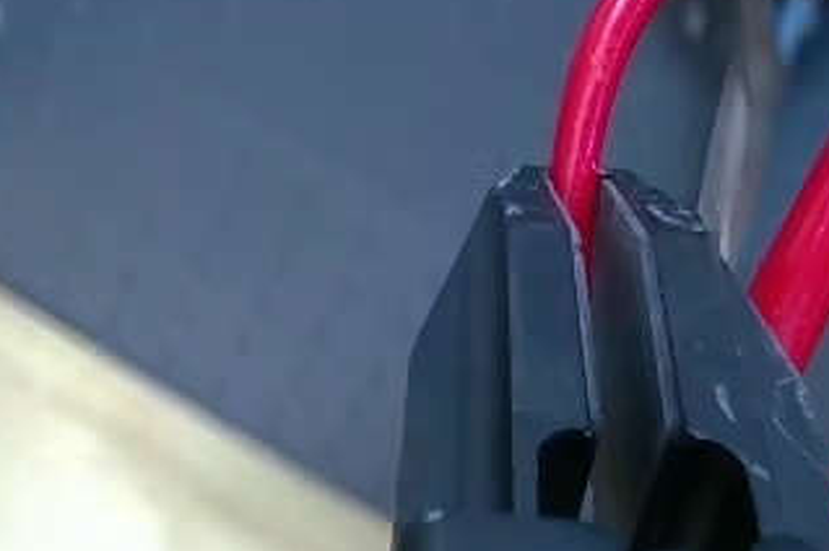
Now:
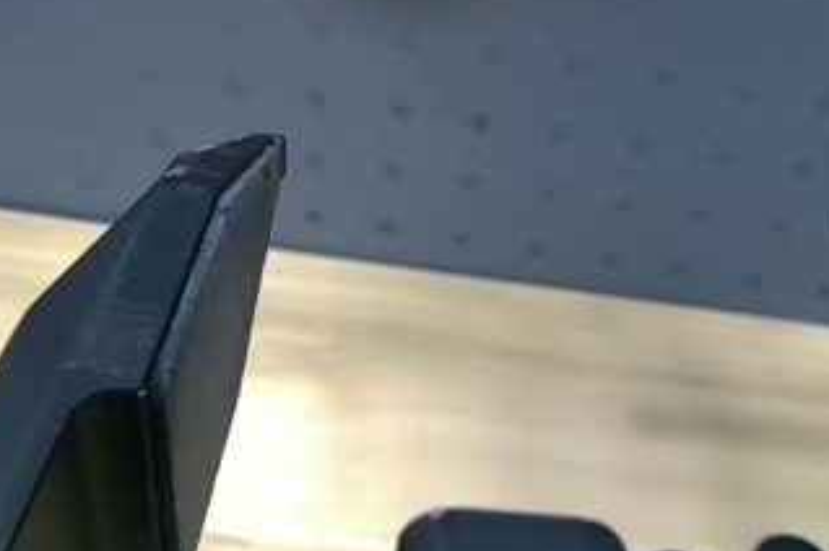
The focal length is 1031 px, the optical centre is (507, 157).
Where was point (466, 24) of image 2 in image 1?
[399, 297]
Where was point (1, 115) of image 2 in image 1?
[19, 213]
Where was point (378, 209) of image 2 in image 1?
[277, 400]
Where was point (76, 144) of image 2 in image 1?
[66, 257]
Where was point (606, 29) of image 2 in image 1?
hidden
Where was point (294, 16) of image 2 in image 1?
[274, 239]
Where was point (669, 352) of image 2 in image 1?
out of view
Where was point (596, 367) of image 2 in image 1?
out of view
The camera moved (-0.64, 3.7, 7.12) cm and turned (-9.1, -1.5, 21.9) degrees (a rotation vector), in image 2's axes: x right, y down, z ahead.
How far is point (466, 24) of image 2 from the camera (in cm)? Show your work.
Same point in image 1: (399, 297)
Lens distortion: small
With the camera's turn undone = (399, 297) rotated by (9.1, 1.5, -21.9) degrees = (455, 161)
Shift in y = 161 - 24 = 137 px
Pixels from centre = 161 - 157 = 4 px
Depth = (focal length * move down - pixels from centre * move ahead) / shift = (1031 * 3.7 - 4 * 7.12) / 137 = (3814.7 - 28.48) / 137 = 3786.22 / 137 = 27.6 cm
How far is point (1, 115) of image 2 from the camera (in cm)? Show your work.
Same point in image 1: (19, 213)
Lens distortion: small
With the camera's turn undone = (19, 213) rotated by (9.1, 1.5, -21.9) degrees = (80, 223)
Shift in y = 223 - 115 = 108 px
Pixels from centre = 223 - 157 = 66 px
Depth = (focal length * move down - pixels from centre * move ahead) / shift = (1031 * 3.7 - 66 * 7.12) / 108 = (3814.7 - 469.92) / 108 = 3344.78 / 108 = 31.0 cm
